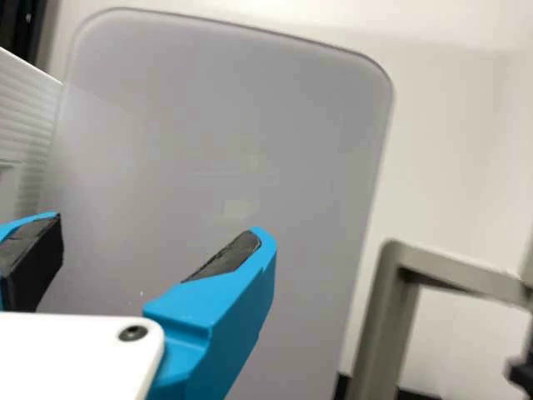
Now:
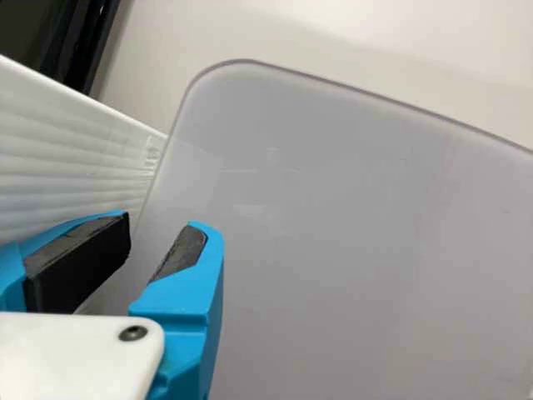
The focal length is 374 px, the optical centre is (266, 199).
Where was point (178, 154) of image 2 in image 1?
[71, 91]
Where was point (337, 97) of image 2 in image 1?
[191, 27]
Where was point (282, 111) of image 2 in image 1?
[149, 44]
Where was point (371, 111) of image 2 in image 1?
[219, 35]
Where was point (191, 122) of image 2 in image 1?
[78, 64]
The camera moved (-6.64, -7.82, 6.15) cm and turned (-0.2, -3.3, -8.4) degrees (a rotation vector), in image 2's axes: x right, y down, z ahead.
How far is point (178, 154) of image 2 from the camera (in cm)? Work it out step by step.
Match in image 1: (71, 91)
Lens distortion: small
Corrected for the turn = (71, 91) rotated by (0.2, 3.3, 8.4) degrees = (115, 67)
Disparity in y = 67 - 154 = -87 px
Pixels from centre = 67 - 199 = -132 px
Depth = (focal length · move down - pixels from centre · move ahead) / disparity = (374 · (-7.82) - (-132) · 6.15) / (-87) = (-2924.68 - (-811.8)) / (-87) = -2112.88 / (-87) = 24.3 cm
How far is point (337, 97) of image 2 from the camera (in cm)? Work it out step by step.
Match in image 1: (191, 27)
Lens distortion: small
Corrected for the turn = (191, 27) rotated by (0.2, 3.3, 8.4) degrees = (239, 19)
Disparity in x = 239 - 337 = -98 px
Pixels from centre = 239 - 266 = -27 px
Depth = (focal length · move right - pixels from centre · move ahead) / disparity = (374 · (-6.64) - (-27) · 6.15) / (-98) = (-2483.36 - (-166.05)) / (-98) = -2317.31 / (-98) = 23.6 cm
